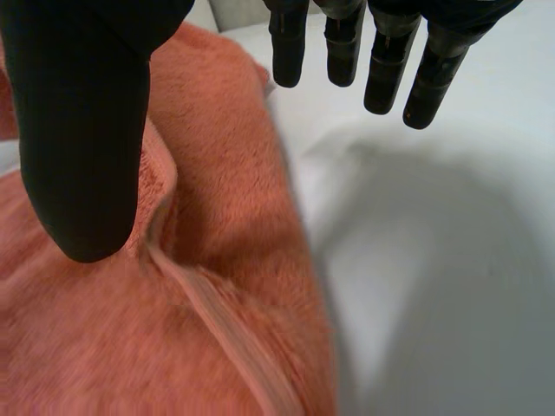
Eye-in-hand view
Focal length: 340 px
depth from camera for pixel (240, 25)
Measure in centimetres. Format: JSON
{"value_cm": 86.5}

